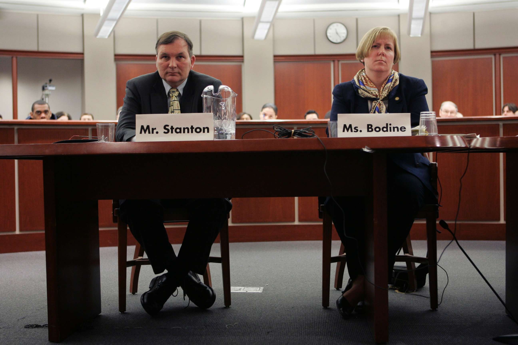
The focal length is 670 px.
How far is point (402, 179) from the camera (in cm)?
291.1
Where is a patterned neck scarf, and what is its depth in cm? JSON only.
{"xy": [373, 91], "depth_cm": 326.9}
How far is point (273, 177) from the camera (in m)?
2.711
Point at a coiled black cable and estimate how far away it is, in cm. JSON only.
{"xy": [287, 132], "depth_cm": 268.3}
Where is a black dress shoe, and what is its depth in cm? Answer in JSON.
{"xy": [157, 293], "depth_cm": 301.9}
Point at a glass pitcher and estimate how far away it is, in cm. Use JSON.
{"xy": [221, 110], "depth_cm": 276.6}
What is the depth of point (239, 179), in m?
2.716
